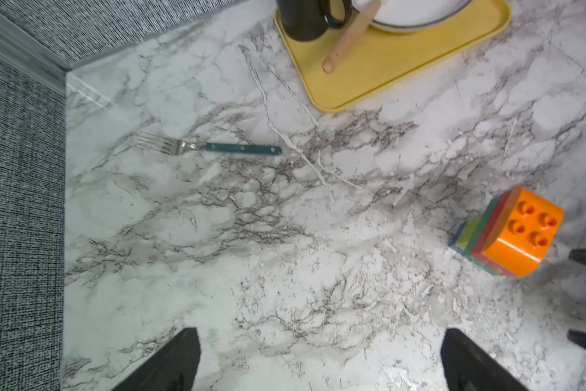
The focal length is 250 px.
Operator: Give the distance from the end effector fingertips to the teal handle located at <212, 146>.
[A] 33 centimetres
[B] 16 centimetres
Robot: A
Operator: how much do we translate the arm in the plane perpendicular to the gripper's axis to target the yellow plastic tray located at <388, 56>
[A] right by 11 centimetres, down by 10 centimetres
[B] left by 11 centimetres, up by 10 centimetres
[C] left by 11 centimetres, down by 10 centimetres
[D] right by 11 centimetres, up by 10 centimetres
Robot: D
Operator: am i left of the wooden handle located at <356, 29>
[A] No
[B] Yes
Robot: B
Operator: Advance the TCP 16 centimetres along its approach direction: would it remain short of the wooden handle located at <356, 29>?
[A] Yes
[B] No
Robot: A
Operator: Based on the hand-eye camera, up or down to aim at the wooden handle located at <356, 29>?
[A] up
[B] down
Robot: A
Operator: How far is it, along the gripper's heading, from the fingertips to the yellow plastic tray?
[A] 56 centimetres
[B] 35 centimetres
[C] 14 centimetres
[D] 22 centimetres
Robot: B
